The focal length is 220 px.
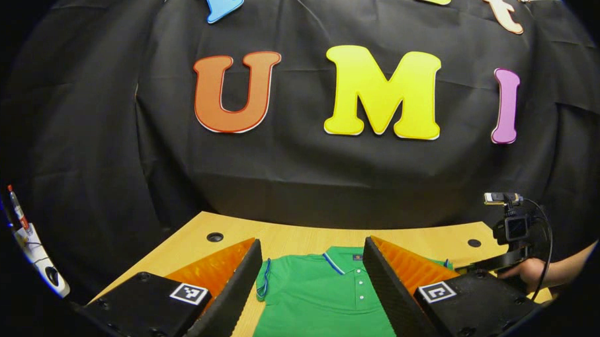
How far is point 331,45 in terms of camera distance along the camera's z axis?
518 mm

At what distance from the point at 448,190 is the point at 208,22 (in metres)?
1.086

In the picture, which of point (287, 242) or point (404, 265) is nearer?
point (404, 265)

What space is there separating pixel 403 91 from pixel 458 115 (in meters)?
0.202

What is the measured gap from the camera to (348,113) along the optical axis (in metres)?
0.561

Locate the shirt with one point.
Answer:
(318,324)

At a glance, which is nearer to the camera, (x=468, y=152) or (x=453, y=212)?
(x=468, y=152)

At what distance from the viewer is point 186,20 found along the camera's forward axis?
52.9 cm

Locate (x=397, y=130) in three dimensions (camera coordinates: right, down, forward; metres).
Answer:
(0.278, -0.121, 0.547)

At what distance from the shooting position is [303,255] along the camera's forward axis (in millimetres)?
516

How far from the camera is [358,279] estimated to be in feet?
1.335

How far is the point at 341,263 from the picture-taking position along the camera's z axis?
0.476m

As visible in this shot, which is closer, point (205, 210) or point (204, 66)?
point (204, 66)

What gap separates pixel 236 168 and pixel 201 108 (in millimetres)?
259

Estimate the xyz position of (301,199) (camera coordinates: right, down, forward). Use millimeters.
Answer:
(5, 108, 648)

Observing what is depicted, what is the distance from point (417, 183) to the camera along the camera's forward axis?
0.573 meters

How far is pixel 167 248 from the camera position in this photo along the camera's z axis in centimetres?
46.8

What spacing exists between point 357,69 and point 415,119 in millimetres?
237
